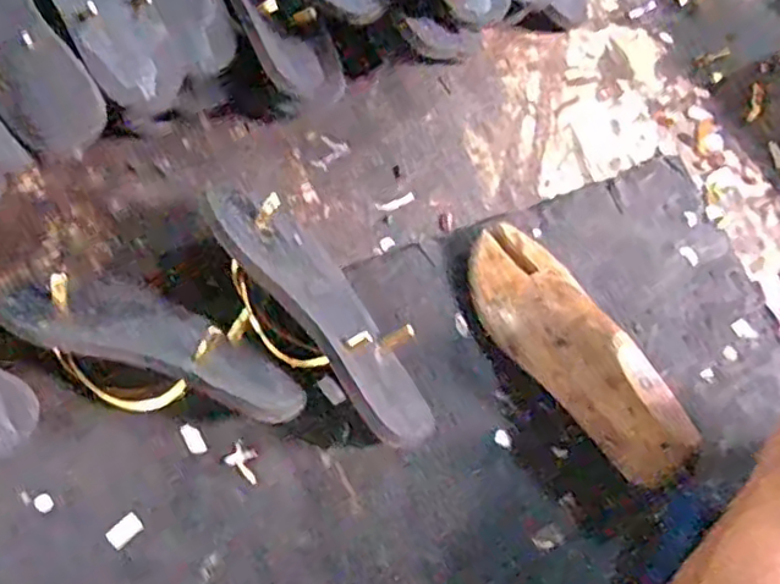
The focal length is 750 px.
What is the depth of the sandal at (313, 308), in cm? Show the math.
Endpoints: (220, 187), (425, 440)
Real size ~ 26.0 cm
Size in the image = sqrt((425 - 220)**2 + (440 - 187)**2) = 326 px
Depth = focal length * real size / size in the image = 750 * 26.0 / 326 = 59.8 cm
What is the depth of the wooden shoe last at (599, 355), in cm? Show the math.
Endpoints: (473, 244), (685, 465)
Real size ~ 23.5 cm
Size in the image = sqrt((685 - 473)**2 + (465 - 244)**2) = 306 px
Depth = focal length * real size / size in the image = 750 * 23.5 / 306 = 57.6 cm
